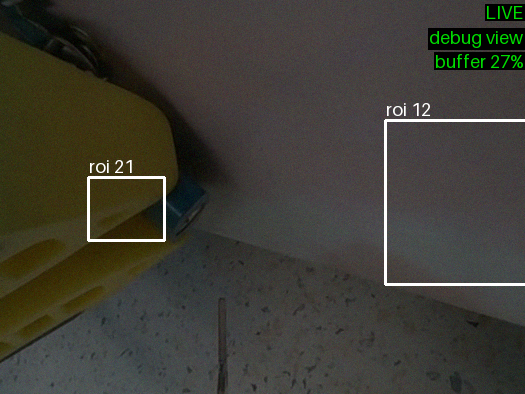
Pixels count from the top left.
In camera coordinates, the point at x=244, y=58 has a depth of 3 in.
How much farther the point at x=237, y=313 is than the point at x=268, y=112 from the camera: 4 in.
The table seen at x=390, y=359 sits 6 in from the camera.
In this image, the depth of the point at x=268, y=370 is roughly 7 in.
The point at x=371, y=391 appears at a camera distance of 6 in.
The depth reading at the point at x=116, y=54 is 4 in.
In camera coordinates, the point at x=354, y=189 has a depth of 3 in.
